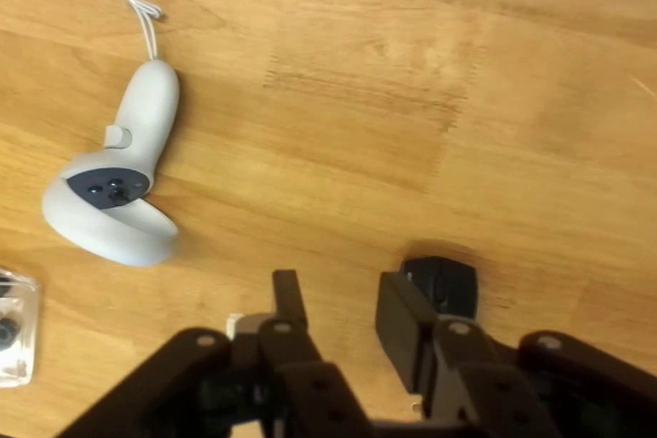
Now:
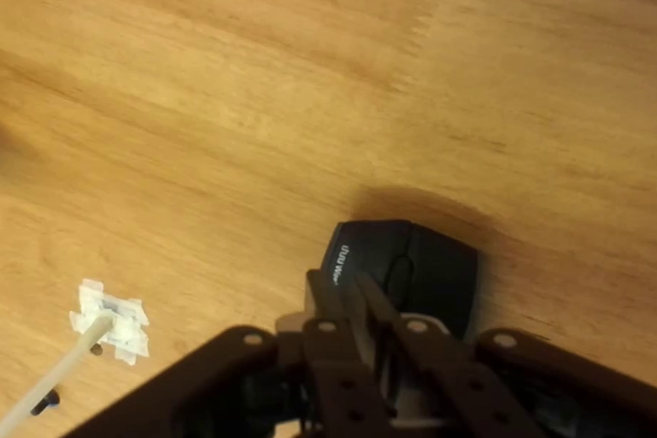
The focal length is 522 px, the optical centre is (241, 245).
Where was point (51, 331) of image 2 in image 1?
hidden
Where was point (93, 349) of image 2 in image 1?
hidden
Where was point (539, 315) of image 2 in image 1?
[504, 296]
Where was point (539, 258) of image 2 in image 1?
[501, 267]
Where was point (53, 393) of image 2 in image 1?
hidden
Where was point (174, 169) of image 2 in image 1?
[299, 241]
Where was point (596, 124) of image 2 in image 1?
[520, 203]
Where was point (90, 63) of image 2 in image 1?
[249, 186]
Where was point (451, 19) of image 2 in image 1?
[451, 160]
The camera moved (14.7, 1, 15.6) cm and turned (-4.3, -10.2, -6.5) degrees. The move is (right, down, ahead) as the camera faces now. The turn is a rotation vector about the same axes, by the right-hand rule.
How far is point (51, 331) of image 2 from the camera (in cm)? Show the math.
Match in image 1: hidden, so can't triangulate
Depth by eye ≈ 30.0 cm
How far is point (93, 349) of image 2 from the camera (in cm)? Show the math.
Match in image 1: hidden, so can't triangulate
Depth by eye ≈ 29.4 cm
